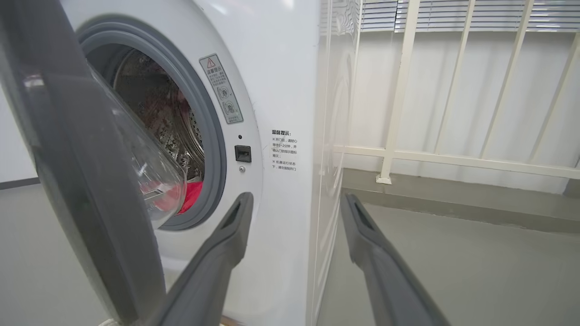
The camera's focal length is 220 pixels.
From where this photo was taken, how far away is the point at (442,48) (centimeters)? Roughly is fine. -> ~89 cm
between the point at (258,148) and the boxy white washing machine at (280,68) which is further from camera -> the point at (258,148)
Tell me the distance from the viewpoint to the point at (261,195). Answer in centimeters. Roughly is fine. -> ~28 cm
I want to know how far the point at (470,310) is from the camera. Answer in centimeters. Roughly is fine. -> ~53 cm
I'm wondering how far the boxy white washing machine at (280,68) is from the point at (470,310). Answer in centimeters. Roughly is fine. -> ~73 cm
